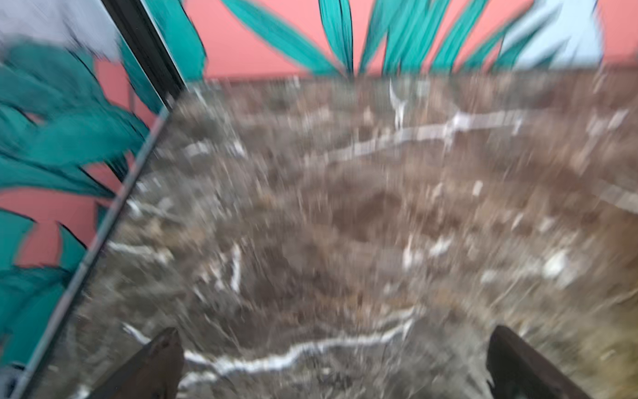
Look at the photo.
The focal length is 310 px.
depth to pixel (166, 95): 41.7cm
distance from camera to pixel (605, 330): 21.0cm
farthest of pixel (213, 34) and pixel (16, 367): pixel (213, 34)
pixel (349, 348) camera range: 22.9cm
camera range to pixel (373, 378): 21.7cm
